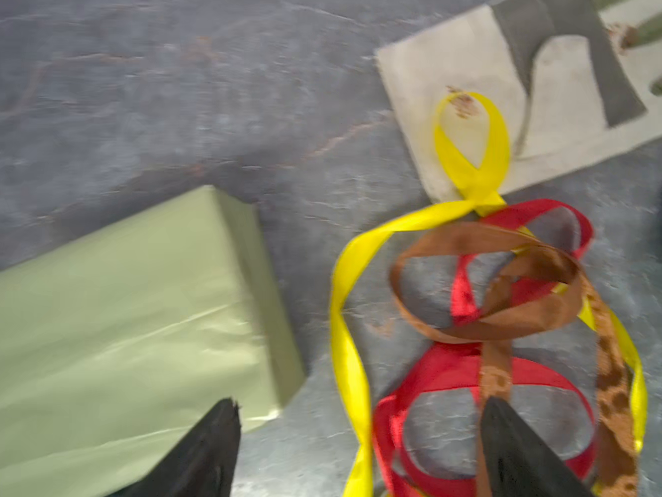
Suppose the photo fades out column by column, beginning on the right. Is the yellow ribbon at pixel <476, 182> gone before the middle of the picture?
yes

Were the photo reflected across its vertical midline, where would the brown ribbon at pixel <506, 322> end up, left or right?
left

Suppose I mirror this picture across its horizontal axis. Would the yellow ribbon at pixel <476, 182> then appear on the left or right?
right

